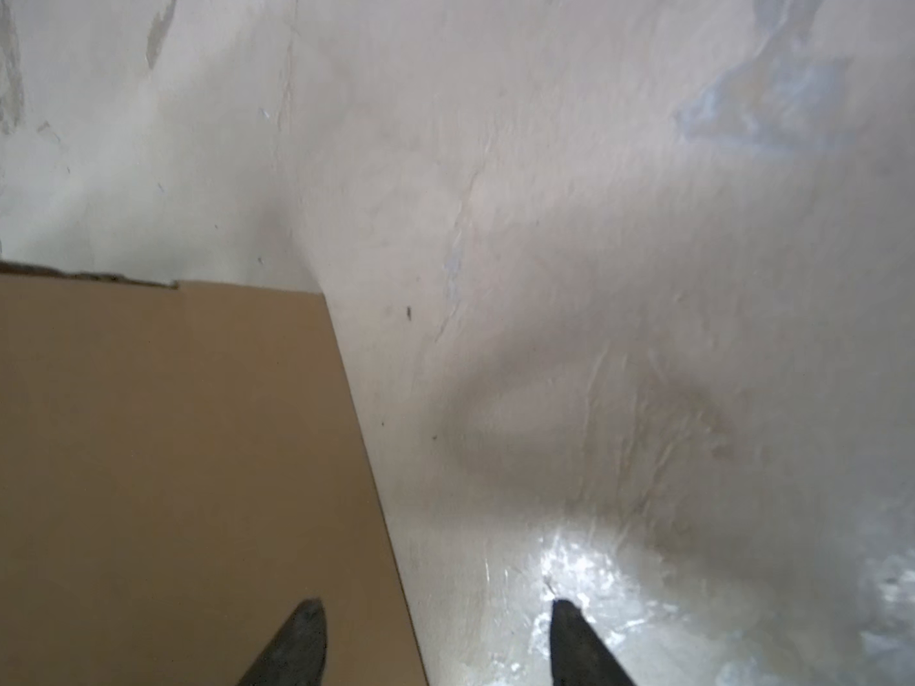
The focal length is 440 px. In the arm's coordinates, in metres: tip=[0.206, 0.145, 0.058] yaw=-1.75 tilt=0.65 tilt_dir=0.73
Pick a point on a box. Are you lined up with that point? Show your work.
Box: pixel (99, 491)
Spot straight below the gripper: (518, 545)
Error right in the picture: about -0.060 m
Error up in the picture: about 0.029 m
Picture right, in the arm's axes = (cos(yaw), sin(yaw)) = (cos(-1.75), sin(-1.75)) = (-0.178, -0.984)
Picture up, in the arm's axes = (-sin(yaw), cos(yaw)) = (0.984, -0.178)
Move = error right * picture right + error up * picture up = -0.060 * (-0.178, -0.984) + 0.029 * (0.984, -0.178) = (0.039, 0.054) m
New position = tip + move = (0.206, 0.145) + (0.039, 0.054) = (0.245, 0.199) m
Distance to move = sqrt(0.039^2 + 0.054^2) = 0.067 m
Lined up (within 0.02 m)? 0.067 >= 0.02, so no
